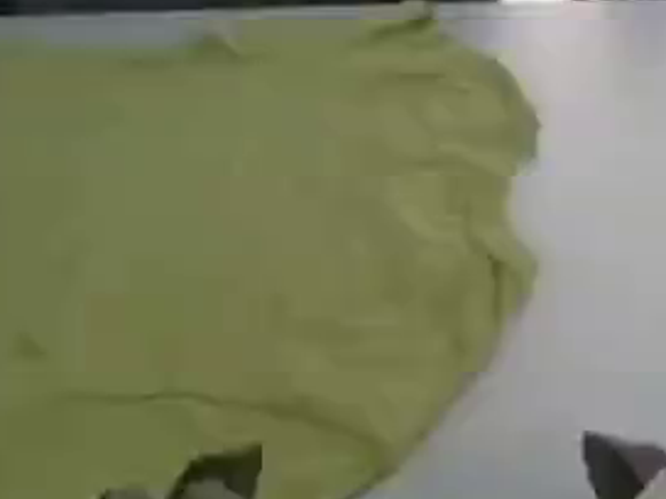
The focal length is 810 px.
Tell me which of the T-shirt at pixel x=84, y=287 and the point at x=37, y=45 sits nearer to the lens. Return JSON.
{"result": "T-shirt at pixel x=84, y=287"}
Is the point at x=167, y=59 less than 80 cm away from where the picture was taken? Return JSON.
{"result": true}
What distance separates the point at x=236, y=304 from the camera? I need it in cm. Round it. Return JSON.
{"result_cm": 35}
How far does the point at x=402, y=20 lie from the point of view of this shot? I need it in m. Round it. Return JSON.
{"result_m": 0.62}
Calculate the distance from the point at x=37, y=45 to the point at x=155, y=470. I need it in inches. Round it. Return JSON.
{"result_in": 21}
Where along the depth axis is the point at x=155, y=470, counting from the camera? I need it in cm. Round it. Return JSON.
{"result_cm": 27}
